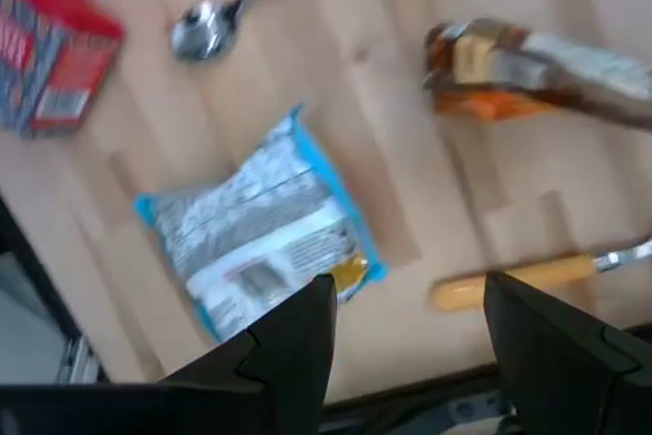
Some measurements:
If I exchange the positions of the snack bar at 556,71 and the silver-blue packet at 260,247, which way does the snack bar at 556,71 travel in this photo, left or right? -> Left
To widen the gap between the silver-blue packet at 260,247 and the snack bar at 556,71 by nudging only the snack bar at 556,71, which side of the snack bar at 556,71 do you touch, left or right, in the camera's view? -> Left
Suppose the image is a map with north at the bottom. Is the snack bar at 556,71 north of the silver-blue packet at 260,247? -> No
